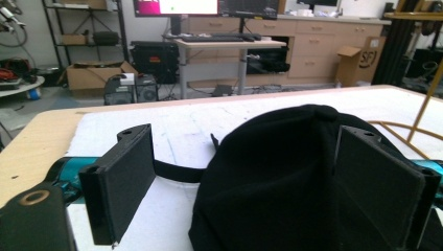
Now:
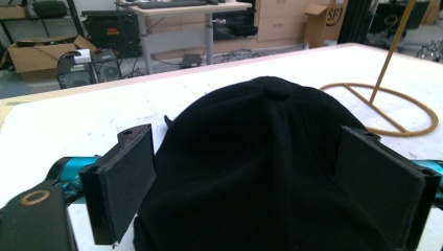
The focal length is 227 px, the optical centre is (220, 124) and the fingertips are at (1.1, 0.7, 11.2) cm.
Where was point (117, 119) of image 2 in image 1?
[168, 133]
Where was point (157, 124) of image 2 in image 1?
[202, 141]
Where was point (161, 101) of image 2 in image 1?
[205, 122]
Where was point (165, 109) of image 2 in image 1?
[210, 128]
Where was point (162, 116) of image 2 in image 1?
[208, 134]
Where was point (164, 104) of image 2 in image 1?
[208, 124]
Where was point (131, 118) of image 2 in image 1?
[179, 133]
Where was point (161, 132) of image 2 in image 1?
[208, 148]
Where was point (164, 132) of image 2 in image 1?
[212, 148]
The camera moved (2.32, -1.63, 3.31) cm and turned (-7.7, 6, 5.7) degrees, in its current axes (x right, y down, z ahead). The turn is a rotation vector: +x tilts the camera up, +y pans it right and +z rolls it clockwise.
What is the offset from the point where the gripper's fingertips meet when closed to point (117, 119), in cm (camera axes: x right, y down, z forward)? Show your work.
Same point in image 1: (168, 133)
Lens distortion: small
With the camera's turn undone = (168, 133) rotated by (7.7, -6, -5.7) degrees = (142, 109)
Shift in x = 142 - 117 = 25 px
Pixels from centre = 142 - 220 = -78 px
Depth = (focal length * move right - pixels from centre * move ahead) / shift = (227 * 2.32 - (-78) * 3.31) / 25 = (526.64 - (-258.18)) / 25 = 784.82 / 25 = 31.4 cm
Right of the camera = (x - centre x) * depth / focal length = (117 - 220) * 31.4 / 227 = -14.2 cm
Down from the camera = (y - centre y) * depth / focal length = (119 - 124) * 31.4 / 227 = -0.7 cm
From the fingertips = (right, down, depth) - fingertips = (-14.2, -0.7, 31.4) - (1.1, 0.7, 11.2) = (-15.3, -1.4, 20.2) cm
Between the fingers? no
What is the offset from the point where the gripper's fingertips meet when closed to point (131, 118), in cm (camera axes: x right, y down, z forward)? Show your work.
Same point in image 1: (179, 133)
Lens distortion: small, but the point shifts too little to triangulate reliably
Depth by eye ~ 31.4 cm
Right of the camera = (x - centre x) * depth / focal length = (131 - 220) * 31.4 / 227 = -12.3 cm
Down from the camera = (y - centre y) * depth / focal length = (118 - 124) * 31.4 / 227 = -0.8 cm
From the fingertips = (right, down, depth) - fingertips = (-12.3, -0.8, 31.4) - (1.1, 0.7, 11.2) = (-13.4, -1.5, 20.2) cm
Between the fingers? no
